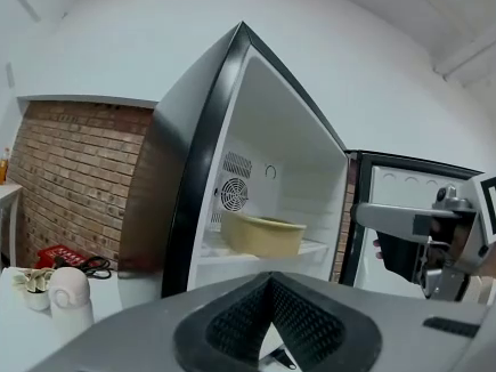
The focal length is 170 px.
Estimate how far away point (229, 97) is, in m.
0.15
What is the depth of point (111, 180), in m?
0.78
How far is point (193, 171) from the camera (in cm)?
13.1
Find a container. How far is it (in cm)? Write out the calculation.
Position in the image: (262, 231)
Edge pixels: (257, 257), (265, 217)
Apparent span = sqrt((265 - 257)^2 + (257 - 217)^2) = 41 px
Real span: about 5.1 cm
Depth = focal length * real span / apparent span = 170 * 5.1 / 41 = 21.1 cm
